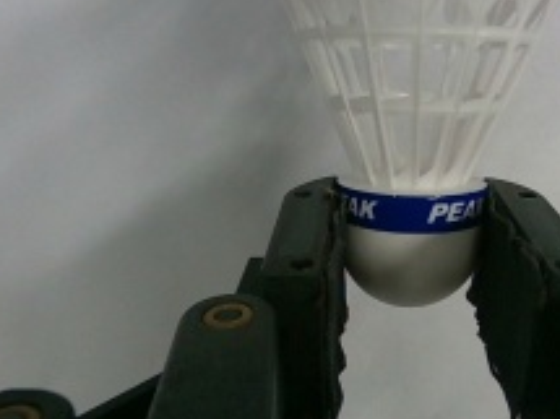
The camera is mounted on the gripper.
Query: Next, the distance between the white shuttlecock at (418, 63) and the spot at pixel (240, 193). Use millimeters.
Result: around 86 mm
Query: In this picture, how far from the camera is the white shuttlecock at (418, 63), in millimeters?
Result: around 69 mm
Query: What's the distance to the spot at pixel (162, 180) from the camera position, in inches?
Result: around 6 in
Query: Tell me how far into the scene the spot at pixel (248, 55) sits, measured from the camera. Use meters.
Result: around 0.15 m
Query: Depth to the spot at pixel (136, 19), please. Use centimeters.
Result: around 15 cm
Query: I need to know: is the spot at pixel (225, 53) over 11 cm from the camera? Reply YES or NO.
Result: YES
